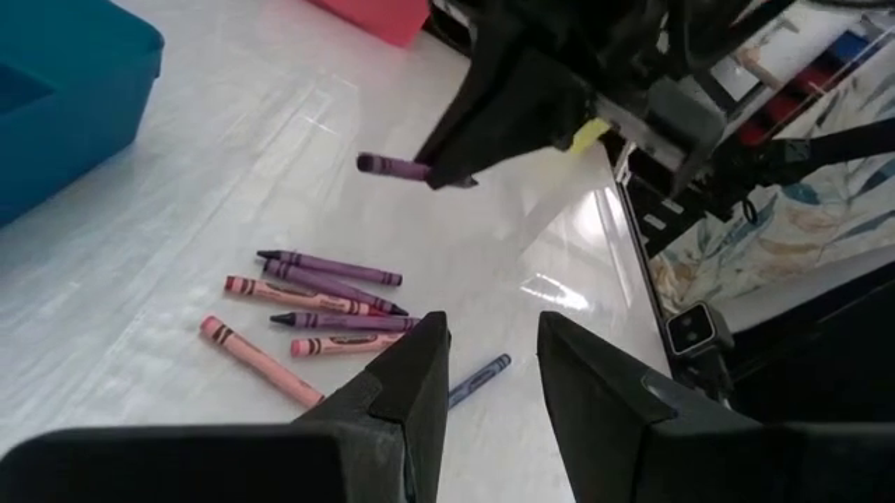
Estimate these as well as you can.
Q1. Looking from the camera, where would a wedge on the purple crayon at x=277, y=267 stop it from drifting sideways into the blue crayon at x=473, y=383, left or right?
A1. right

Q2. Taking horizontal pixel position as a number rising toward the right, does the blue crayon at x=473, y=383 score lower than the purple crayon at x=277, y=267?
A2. no

